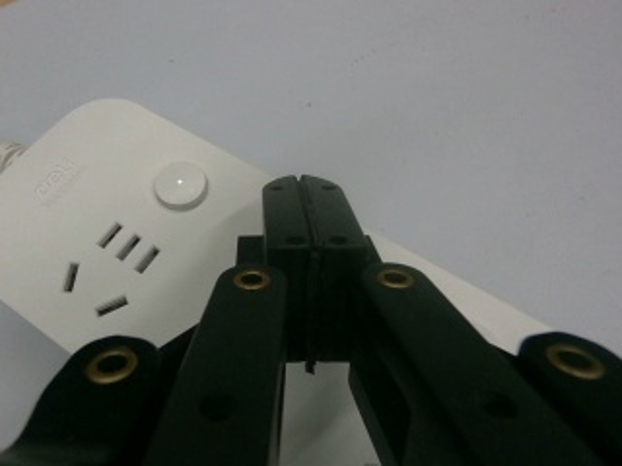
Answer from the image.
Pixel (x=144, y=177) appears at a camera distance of 0.115 m.
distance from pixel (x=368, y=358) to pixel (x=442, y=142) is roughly 0.119 m
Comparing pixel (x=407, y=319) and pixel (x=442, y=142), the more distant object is pixel (x=442, y=142).
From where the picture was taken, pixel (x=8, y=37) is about 0.179 m away.
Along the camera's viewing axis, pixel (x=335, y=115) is 0.174 m out.
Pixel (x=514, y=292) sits 0.147 m from the camera.
